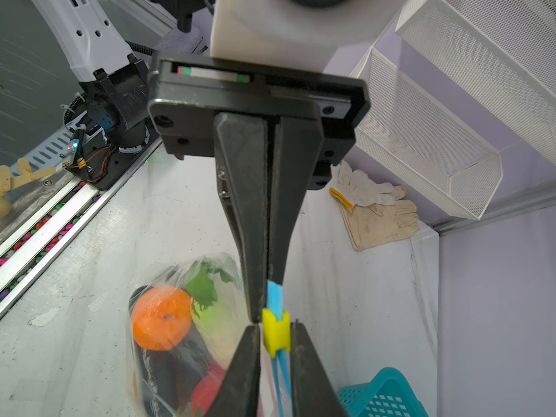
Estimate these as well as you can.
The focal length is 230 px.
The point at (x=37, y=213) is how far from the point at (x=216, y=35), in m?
0.411 m
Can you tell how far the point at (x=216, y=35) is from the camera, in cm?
8.8 cm
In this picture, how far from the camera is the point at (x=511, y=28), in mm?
332 mm
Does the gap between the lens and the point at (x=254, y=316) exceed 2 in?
Yes
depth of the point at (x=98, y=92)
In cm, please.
29.0 cm
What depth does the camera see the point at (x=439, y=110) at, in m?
0.451 m
